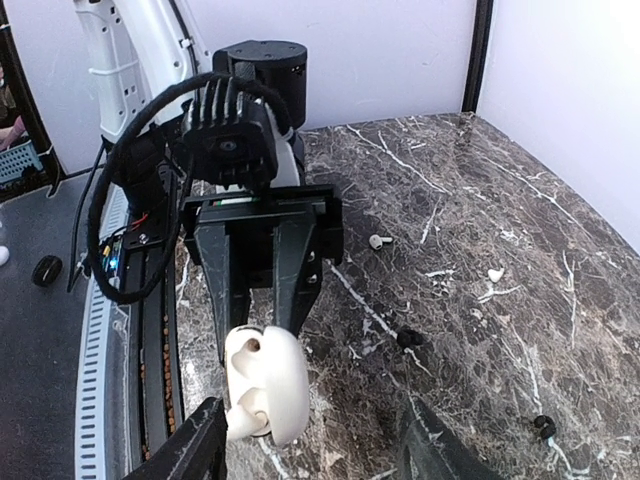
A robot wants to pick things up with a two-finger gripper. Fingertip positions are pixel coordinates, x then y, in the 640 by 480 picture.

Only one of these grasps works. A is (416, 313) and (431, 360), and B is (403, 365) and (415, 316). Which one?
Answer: B

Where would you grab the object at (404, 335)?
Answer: [[404, 323], [415, 354]]

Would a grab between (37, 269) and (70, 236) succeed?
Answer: No

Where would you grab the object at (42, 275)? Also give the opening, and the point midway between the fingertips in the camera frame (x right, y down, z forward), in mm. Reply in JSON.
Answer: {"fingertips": [[32, 297], [68, 254]], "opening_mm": 88, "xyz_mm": [-382, 51, 403]}

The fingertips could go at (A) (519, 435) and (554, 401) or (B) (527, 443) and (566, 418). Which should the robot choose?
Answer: B

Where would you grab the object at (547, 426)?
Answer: [[530, 434], [558, 417]]

